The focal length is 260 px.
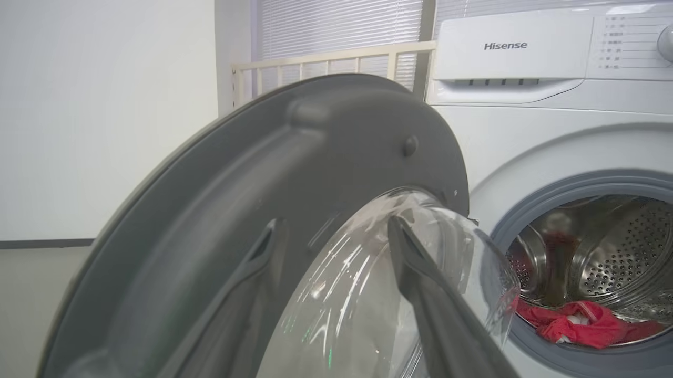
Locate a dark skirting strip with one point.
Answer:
(48, 243)

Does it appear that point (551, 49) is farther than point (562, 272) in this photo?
No

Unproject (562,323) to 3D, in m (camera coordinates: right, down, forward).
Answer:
(0.390, 0.241, 0.430)

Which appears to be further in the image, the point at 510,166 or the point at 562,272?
the point at 562,272

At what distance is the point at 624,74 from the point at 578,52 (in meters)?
0.057

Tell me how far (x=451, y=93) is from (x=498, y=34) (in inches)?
3.83

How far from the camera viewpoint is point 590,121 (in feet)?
1.013

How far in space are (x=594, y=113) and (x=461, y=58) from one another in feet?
0.593

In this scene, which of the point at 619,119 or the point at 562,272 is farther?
the point at 562,272

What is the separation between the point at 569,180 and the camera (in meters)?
0.342

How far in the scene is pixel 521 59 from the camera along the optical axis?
0.342 metres

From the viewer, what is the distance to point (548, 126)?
1.094 ft

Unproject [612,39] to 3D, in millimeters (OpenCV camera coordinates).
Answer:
(336, -177, 294)

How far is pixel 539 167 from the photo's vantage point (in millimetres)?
358

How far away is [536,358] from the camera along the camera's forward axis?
0.398 metres

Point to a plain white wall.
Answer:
(105,105)

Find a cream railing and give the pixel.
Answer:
(326, 56)

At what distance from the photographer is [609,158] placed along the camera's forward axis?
12.37 inches

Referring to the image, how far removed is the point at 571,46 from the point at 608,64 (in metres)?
0.046

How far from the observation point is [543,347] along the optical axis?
409 mm
